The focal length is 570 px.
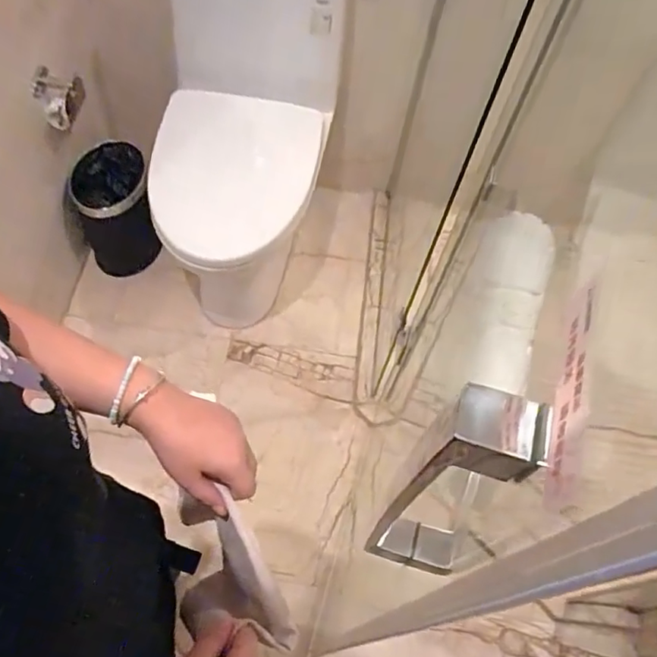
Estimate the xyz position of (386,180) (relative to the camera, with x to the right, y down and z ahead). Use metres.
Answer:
(0.207, -0.529, 2.152)

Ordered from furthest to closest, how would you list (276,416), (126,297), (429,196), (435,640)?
1. (429,196)
2. (126,297)
3. (276,416)
4. (435,640)

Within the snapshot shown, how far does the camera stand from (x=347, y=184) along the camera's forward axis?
7.411 ft

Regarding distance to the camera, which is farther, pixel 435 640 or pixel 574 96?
pixel 574 96

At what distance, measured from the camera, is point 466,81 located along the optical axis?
5.512 feet

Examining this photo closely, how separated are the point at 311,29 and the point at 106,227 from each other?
0.80m

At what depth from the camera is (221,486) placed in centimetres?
46.9

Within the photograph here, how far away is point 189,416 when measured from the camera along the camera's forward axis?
1.420 feet

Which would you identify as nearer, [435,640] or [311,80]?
[435,640]

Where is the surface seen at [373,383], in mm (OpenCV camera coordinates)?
(128, 164, 1637)

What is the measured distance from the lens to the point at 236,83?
6.048 feet

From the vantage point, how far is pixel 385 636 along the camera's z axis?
1.24 m

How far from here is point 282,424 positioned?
5.168 feet

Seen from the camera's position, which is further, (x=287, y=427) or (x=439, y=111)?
(x=439, y=111)

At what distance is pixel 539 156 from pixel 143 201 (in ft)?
4.09

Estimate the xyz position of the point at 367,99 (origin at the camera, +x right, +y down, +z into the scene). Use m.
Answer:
(0.123, -0.741, 1.962)

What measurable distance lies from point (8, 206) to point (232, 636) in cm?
169.8

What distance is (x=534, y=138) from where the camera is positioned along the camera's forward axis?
1872 millimetres

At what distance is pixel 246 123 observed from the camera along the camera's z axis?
5.369 feet

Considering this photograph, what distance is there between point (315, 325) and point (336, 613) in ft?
2.75

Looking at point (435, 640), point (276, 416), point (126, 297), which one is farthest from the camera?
point (126, 297)

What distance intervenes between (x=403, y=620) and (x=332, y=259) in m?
1.13

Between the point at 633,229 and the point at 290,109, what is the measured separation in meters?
1.17
